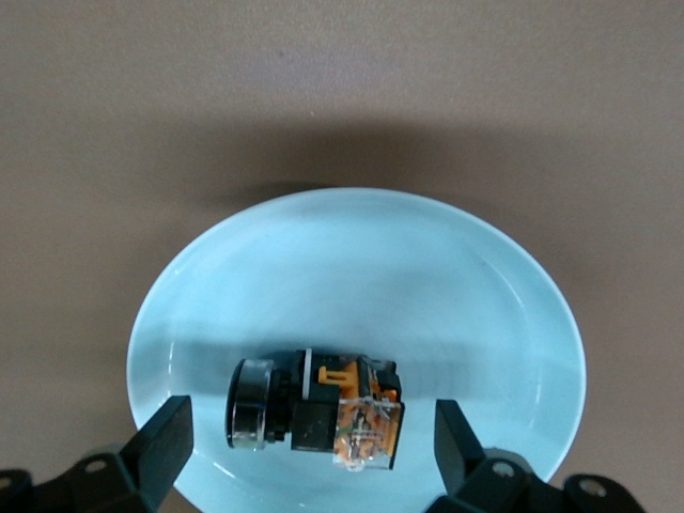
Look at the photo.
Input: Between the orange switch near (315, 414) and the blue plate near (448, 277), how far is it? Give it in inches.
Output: 2.8 inches
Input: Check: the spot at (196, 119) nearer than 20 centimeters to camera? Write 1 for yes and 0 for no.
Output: 1
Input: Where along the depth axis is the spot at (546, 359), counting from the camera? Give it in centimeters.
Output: 16.3 centimeters
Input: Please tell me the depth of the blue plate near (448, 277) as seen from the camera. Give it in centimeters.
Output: 16.0 centimeters
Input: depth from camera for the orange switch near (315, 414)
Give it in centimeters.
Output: 15.5 centimeters
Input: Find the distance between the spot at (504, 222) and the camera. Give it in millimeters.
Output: 159 millimeters
